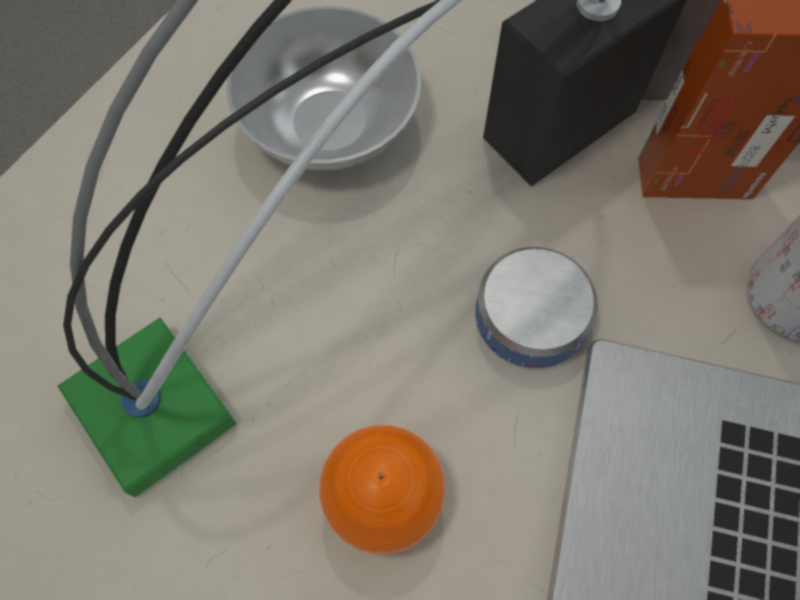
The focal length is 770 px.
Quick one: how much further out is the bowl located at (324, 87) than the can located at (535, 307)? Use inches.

It's 4.5 in farther away.

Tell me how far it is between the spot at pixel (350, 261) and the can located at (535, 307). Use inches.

It comes to 5.8 in.

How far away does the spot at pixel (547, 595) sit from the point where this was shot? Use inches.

Around 19.7 in.

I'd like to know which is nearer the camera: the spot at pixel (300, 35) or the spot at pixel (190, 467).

It's the spot at pixel (190, 467).

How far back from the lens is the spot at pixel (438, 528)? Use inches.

Close to 20.4 in.

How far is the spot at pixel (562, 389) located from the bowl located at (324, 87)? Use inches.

roughly 12.6 in

